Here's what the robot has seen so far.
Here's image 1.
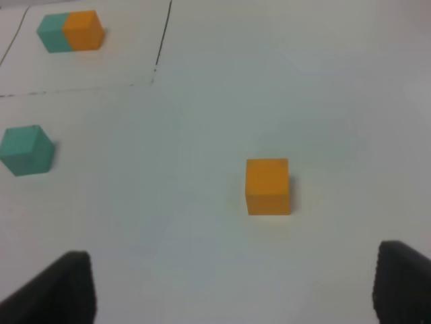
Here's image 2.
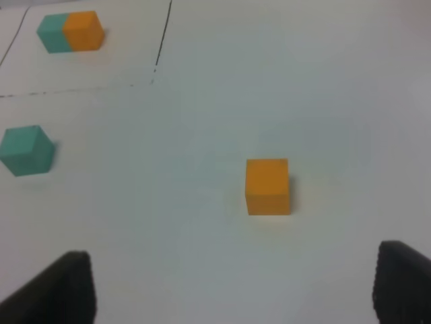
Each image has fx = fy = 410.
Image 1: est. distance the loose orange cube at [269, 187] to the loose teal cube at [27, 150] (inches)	10
